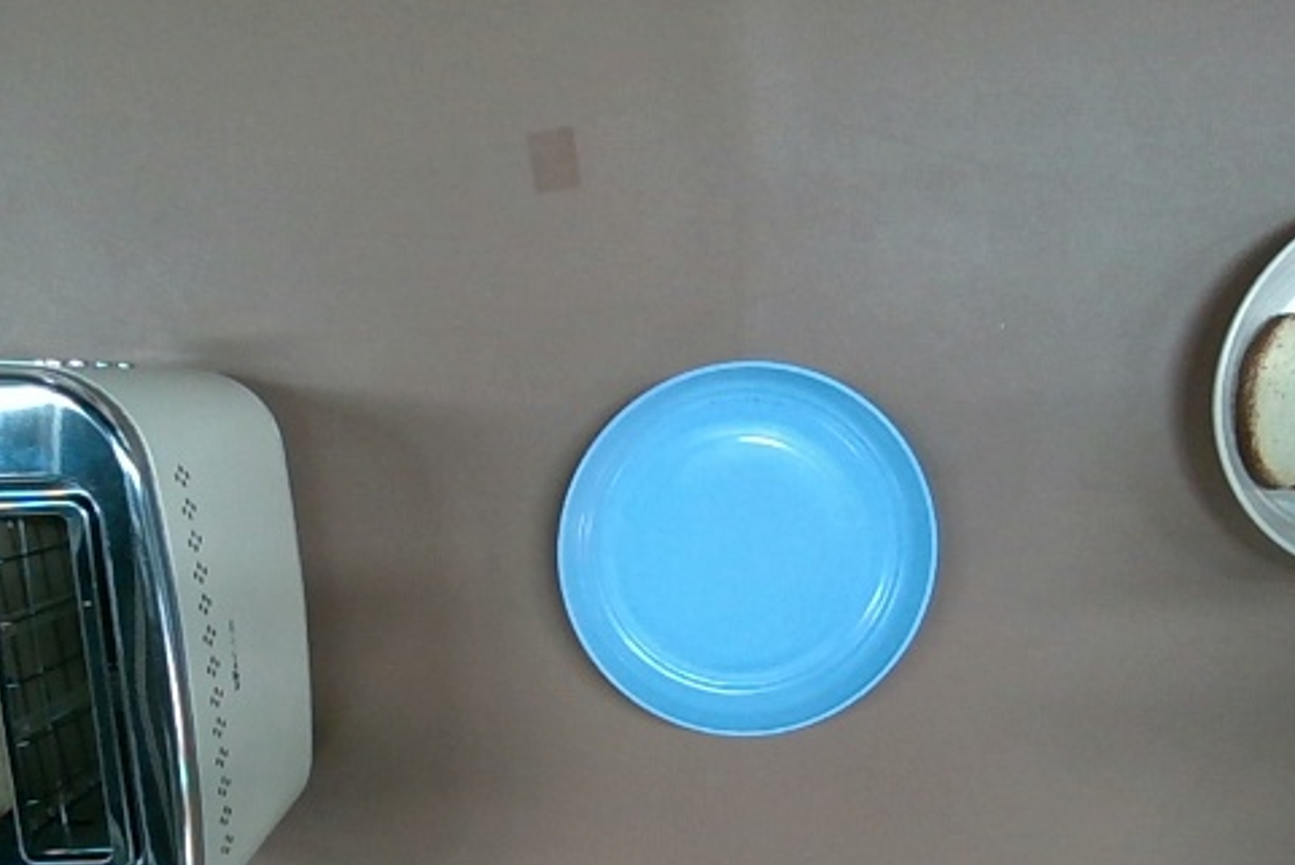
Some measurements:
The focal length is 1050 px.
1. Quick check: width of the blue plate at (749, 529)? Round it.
20 centimeters
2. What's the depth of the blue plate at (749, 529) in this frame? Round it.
56 centimeters
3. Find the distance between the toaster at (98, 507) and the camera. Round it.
39 centimeters
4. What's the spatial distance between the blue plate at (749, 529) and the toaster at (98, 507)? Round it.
32 centimeters
